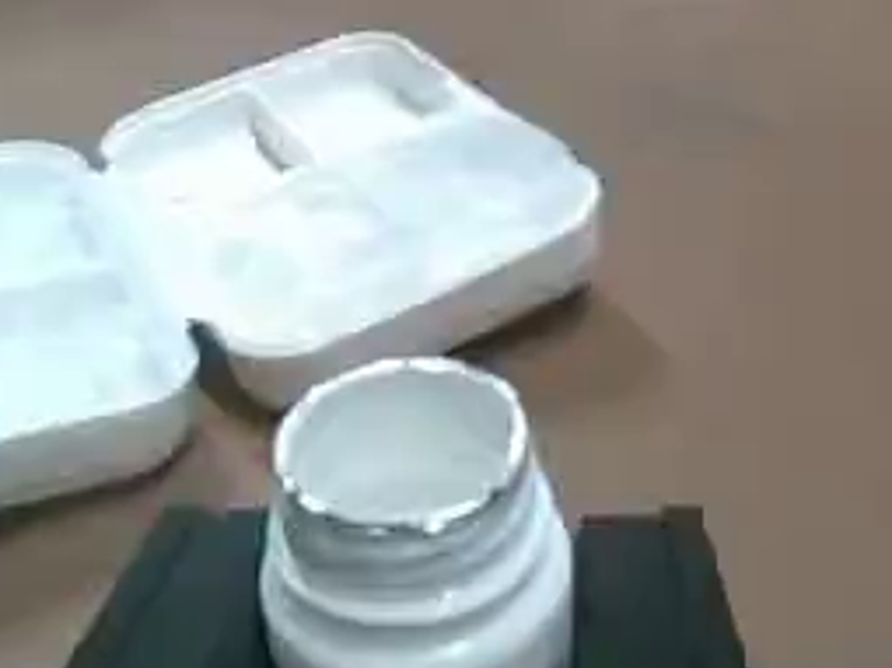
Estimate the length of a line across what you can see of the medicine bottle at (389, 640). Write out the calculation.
Actual size: about 2.8 cm
Edges: (267, 640), (571, 640)
Apparent size = 571 - 267 = 304 px
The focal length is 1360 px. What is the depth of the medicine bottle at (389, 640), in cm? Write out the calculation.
Distance = focal length * actual size / apparent size = 1360 * 2.8 / 304 = 12.5 cm
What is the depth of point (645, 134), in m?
0.32
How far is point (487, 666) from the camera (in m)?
0.12
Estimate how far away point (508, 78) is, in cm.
35.6
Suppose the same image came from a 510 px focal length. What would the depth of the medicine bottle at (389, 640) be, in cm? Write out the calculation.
Distance = focal length * actual size / apparent size = 510 * 2.8 / 304 = 4.7 cm
